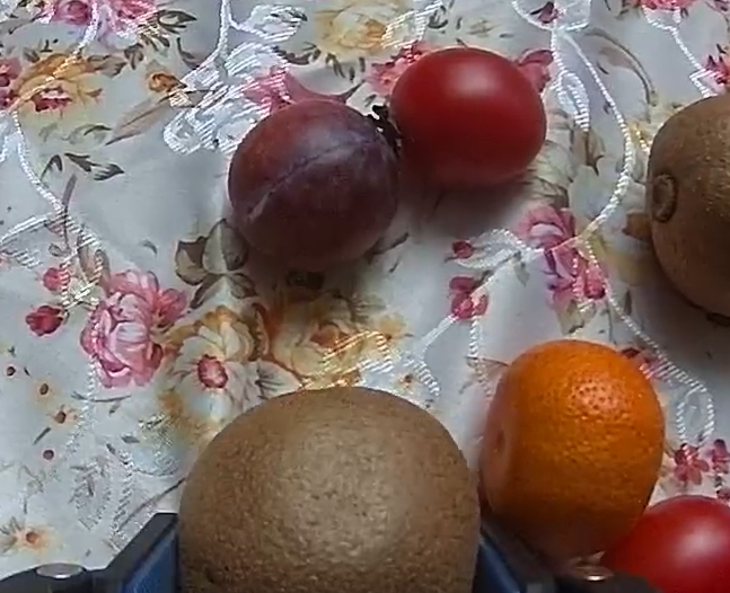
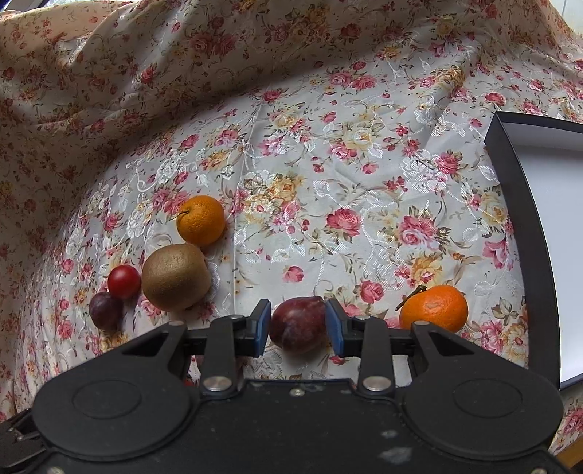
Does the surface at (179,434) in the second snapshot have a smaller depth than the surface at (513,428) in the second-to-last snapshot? Yes
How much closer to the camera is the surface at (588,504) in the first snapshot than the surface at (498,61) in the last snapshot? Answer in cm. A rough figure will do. 9
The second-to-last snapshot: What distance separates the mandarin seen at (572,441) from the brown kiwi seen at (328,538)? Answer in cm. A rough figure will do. 5
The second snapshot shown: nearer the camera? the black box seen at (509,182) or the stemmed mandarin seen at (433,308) stemmed mandarin
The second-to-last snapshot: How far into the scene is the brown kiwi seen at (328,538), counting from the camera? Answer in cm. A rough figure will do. 12
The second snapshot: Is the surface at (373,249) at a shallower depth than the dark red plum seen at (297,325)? No
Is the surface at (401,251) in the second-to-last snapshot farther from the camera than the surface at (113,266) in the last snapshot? No
